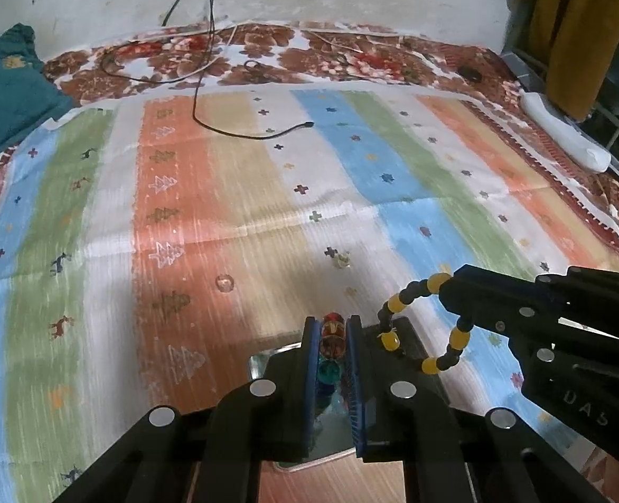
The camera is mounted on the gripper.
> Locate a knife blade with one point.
I can't see the knife blade here.
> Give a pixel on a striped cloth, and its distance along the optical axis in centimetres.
(221, 217), 40.2cm
